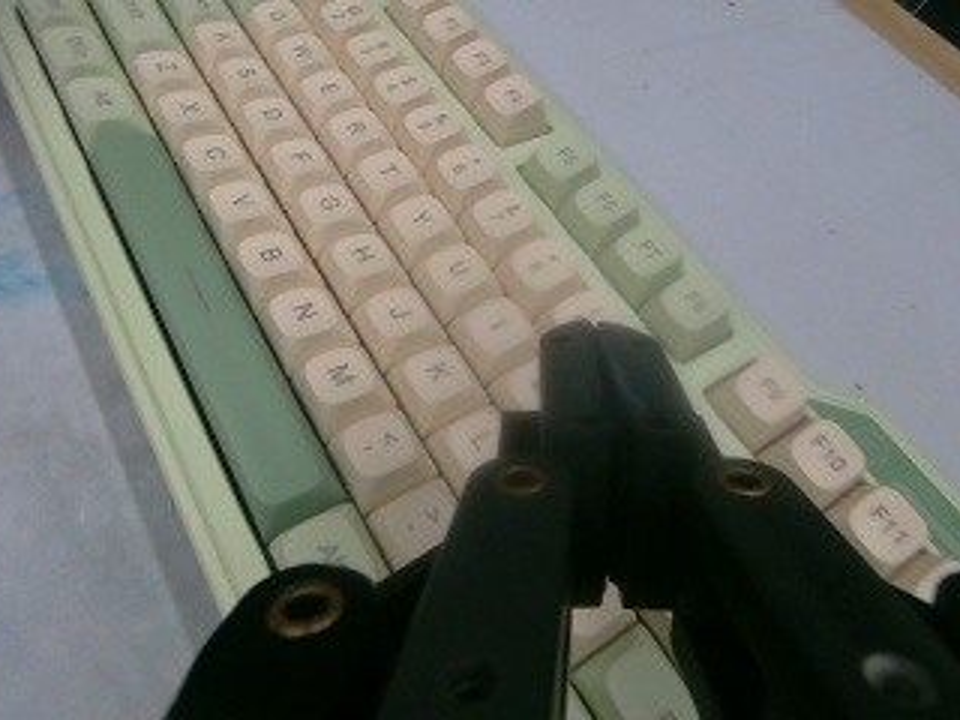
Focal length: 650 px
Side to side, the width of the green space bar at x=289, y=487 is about 0.017 m.
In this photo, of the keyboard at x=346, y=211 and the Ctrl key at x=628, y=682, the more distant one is the keyboard.
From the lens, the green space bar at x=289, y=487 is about 0.127 m away.
